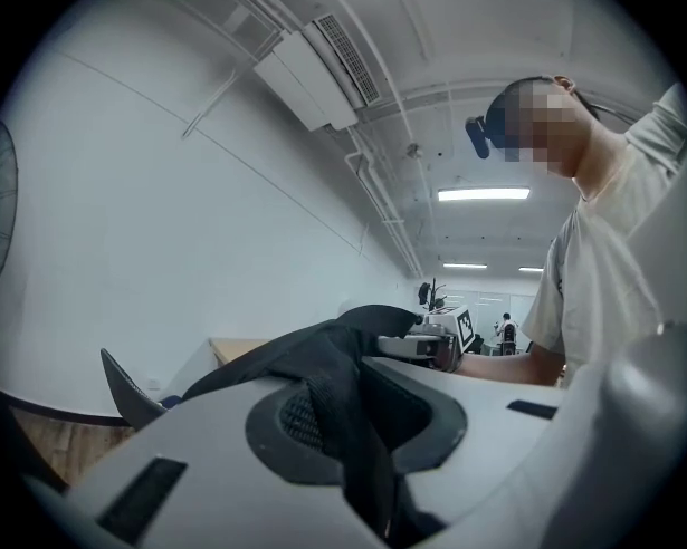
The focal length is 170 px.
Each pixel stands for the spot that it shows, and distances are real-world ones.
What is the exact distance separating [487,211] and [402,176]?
2094mm

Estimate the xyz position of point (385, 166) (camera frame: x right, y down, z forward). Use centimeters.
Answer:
(59.9, -152.9, 209.9)

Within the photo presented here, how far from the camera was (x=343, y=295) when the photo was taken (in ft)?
8.17

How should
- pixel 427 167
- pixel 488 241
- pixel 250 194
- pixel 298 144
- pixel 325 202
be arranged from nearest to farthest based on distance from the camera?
1. pixel 250 194
2. pixel 298 144
3. pixel 325 202
4. pixel 427 167
5. pixel 488 241

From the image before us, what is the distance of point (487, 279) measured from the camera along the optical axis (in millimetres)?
4363

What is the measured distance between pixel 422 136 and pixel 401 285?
13.651 feet

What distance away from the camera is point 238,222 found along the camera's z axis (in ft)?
3.89

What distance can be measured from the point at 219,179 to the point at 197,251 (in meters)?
0.57

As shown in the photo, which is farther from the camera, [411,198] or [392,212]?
[411,198]

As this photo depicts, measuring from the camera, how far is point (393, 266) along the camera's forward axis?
4.42 metres

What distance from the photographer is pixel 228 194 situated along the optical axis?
1083 mm

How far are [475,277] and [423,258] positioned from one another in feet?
6.09

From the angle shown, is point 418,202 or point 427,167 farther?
point 418,202

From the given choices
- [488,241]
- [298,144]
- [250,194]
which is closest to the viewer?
[250,194]

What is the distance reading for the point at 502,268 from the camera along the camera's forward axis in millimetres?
4094

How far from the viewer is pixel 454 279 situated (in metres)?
5.10

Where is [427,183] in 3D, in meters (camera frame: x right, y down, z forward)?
(1.531, -1.666, 2.662)

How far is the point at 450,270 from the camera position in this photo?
5230mm

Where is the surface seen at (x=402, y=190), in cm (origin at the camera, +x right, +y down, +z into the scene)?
(117.2, -167.3, 301.9)

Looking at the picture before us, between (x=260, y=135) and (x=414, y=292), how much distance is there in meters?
5.88

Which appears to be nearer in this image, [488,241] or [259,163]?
[259,163]

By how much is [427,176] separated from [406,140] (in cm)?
82.6

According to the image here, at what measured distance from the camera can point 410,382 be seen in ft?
0.24
